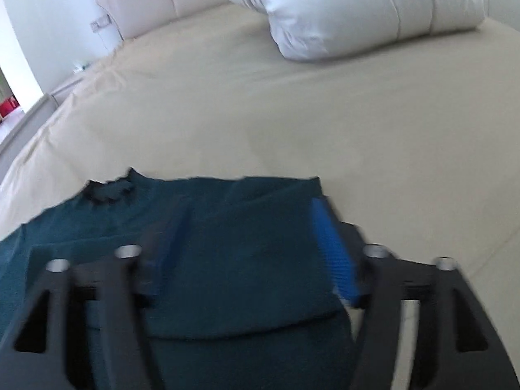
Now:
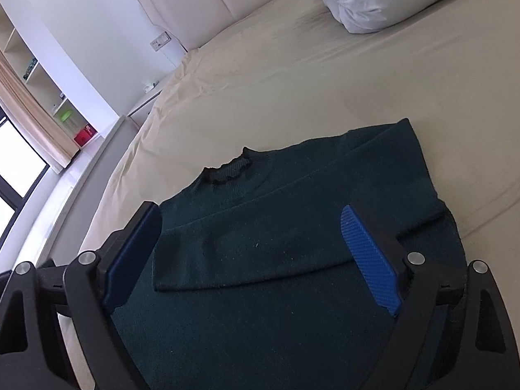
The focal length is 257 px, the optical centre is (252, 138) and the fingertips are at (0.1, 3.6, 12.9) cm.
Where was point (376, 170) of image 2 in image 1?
[266, 237]
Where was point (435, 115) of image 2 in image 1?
[355, 177]
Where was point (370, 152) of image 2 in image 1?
[264, 210]
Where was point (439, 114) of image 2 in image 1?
[360, 175]
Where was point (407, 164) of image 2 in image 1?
[306, 237]
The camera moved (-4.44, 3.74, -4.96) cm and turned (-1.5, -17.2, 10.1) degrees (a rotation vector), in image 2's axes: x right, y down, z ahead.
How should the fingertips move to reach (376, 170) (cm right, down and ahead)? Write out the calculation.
Same point in image 1: (266, 237)
Lens distortion: large, but it has little effect on this depth
Without the rotation = (266, 237) rotated by (1.5, 17.2, -10.1) degrees = (365, 225)
Parallax in y = 225 − 170 = 55 px
Pixels from centre = 225 − 138 = 87 px
Depth = (focal length × move down − pixels from centre × move ahead) ÷ parallax = (257 × 3.74 − 87 × (-4.96)) ÷ 55 = (961.18 − (-431.52)) ÷ 55 = 1392.7 ÷ 55 = 25.3 cm
Right of the camera ≈ 13.5 cm
Down from the camera ≈ 3.5 cm
From the fingertips = (right, down, depth) − fingertips = (13.5, 3.5, 25.3) − (0.1, 3.6, 12.9) = (13.4, -0.1, 12.4) cm
Between the fingers? no
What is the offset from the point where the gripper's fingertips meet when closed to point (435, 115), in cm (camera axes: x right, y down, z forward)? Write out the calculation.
Same point in image 1: (355, 177)
Lens distortion: too large to triangulate
Depth ≈ 25.4 cm
Right of the camera ≈ 22.4 cm
Down from the camera ≈ -2.7 cm
From the fingertips = (right, down, depth) − fingertips = (22.4, -2.7, 25.4) − (0.1, 3.6, 12.9) = (22.3, -6.3, 12.5) cm
Between the fingers? no
